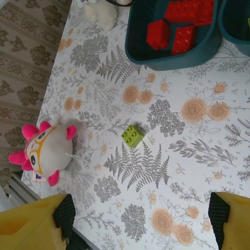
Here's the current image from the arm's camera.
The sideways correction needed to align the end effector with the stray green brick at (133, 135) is 1.0 cm to the left.
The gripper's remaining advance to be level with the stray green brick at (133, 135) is 26.8 cm.
